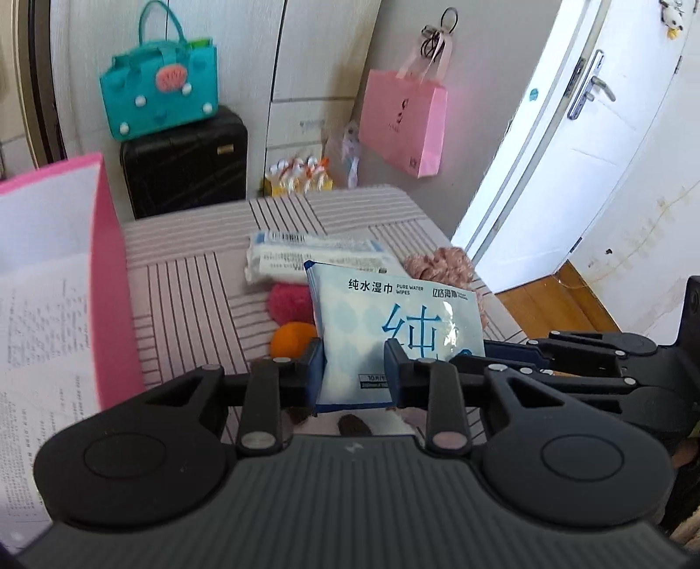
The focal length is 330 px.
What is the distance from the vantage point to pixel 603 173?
2.992 feet

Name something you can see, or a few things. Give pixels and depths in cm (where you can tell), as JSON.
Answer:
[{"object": "pink pompom", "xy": [288, 301], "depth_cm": 24.4}, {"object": "white door", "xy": [568, 131], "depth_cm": 65.9}, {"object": "orange ball", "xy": [290, 339], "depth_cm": 22.1}, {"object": "white tissue pack", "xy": [306, 254]}, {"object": "striped table", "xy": [197, 288], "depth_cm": 26.6}]

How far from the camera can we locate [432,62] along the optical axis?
28.53 inches

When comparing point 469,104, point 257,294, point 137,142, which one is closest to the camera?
point 257,294

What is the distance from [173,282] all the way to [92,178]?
0.122 m

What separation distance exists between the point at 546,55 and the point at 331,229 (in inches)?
24.37

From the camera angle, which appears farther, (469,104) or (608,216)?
(608,216)

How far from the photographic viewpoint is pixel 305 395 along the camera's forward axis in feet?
0.303

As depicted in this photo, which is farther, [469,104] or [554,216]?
[554,216]

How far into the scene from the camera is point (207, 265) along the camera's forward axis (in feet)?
0.936

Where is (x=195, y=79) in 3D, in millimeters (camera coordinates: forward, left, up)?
(606, 369, 453)

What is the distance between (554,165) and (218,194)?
94.0 centimetres

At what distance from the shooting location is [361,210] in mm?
396

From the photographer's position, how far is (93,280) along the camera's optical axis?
131 millimetres

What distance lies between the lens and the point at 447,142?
798 millimetres

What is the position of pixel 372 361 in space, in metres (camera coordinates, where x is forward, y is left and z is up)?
(0.145, -0.009, -0.041)

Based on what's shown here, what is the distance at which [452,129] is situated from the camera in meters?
0.772

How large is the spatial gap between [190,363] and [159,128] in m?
0.688
